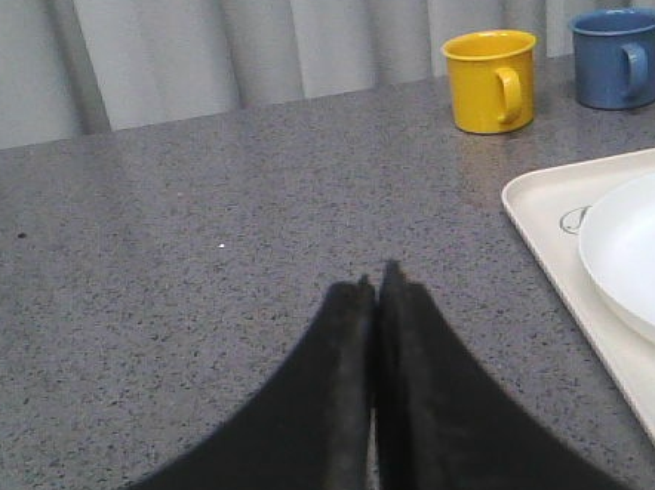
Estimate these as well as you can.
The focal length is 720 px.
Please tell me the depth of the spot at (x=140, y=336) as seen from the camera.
41.9 cm.
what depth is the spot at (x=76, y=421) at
36.6 cm.
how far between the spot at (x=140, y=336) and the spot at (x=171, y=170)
24.2 cm.
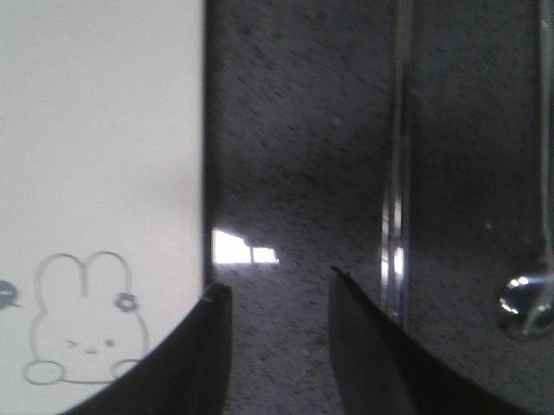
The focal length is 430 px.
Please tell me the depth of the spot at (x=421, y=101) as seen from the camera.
20.3 cm.
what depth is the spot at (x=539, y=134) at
20.2 cm.
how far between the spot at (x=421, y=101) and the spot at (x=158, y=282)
15.6 cm.
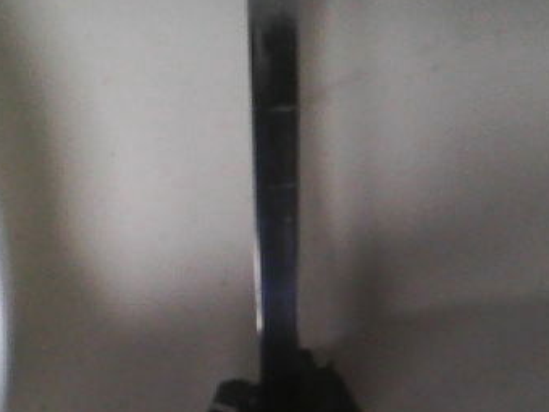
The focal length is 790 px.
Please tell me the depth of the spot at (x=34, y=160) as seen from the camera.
12.8 cm.
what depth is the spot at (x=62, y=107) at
12.7 cm.
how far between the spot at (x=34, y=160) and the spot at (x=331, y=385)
5.9 cm.
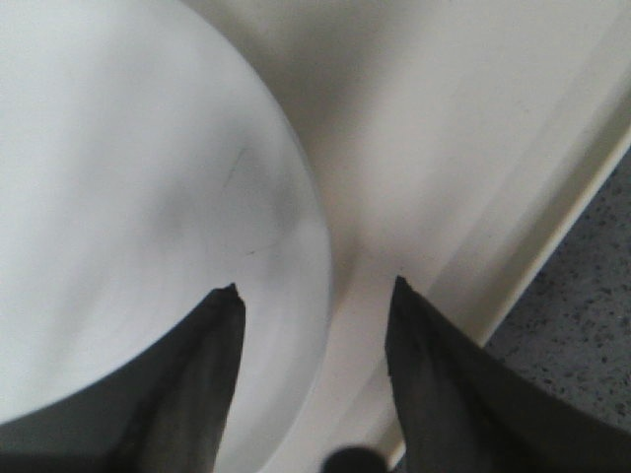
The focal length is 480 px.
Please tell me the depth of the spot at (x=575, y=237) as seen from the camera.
14.2 cm.
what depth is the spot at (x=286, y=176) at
14.4 cm.
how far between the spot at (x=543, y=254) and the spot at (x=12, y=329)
17.2 cm.
